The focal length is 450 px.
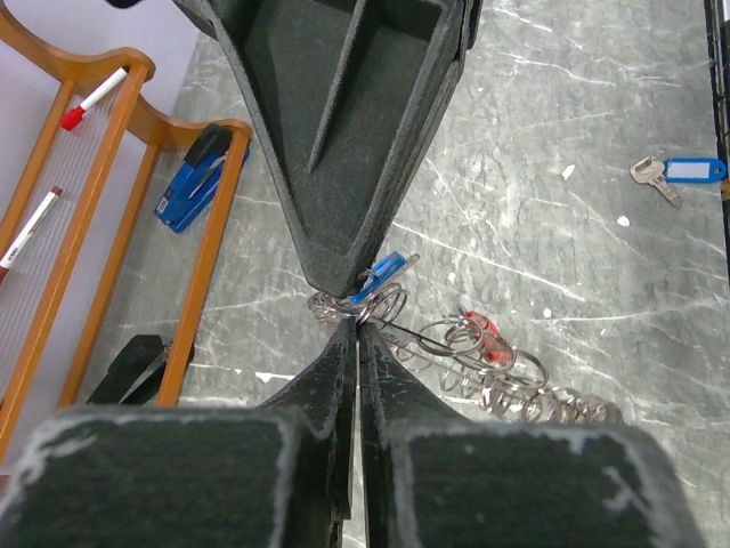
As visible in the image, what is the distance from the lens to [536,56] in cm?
48.9

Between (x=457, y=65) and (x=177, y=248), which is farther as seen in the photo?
(x=177, y=248)

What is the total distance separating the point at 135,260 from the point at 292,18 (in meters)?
0.595

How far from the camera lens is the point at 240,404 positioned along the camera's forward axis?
0.490 m

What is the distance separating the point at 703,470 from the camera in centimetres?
32.0

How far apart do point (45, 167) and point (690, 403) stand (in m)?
0.690

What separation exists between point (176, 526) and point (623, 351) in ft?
1.331

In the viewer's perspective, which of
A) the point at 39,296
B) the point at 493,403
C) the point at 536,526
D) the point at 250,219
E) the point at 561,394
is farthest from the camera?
the point at 250,219

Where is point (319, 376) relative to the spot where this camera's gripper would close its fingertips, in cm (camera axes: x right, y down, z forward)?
(-1.1, 0.3, -5.2)

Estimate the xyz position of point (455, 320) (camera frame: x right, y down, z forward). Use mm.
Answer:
(87, 41, 427)

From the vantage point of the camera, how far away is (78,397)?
0.575 meters

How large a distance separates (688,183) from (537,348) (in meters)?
0.196

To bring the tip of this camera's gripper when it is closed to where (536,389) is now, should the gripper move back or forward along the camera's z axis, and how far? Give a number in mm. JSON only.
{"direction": "forward", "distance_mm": 228}

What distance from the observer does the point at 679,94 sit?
16.33 inches

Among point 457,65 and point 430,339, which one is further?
point 430,339

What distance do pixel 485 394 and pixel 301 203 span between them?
32.5 cm

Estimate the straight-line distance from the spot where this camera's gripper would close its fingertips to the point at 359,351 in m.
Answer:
0.030

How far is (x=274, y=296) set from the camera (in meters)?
0.520

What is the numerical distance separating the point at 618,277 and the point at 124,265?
61.5 cm

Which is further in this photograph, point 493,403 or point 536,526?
point 493,403

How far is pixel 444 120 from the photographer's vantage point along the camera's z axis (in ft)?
1.669

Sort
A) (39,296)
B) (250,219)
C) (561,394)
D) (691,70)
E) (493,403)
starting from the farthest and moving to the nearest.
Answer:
(250,219) → (39,296) → (691,70) → (493,403) → (561,394)

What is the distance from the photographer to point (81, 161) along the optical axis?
49.7 cm

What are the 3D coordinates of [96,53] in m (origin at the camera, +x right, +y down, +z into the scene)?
(-0.379, -0.317, 0.625)

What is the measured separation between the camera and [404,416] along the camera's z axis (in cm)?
7.8

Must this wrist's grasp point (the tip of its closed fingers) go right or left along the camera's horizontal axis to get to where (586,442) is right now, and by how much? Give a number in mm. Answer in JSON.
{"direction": "right", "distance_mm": 16}

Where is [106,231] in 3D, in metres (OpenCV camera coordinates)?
(-0.366, -0.065, 0.630)
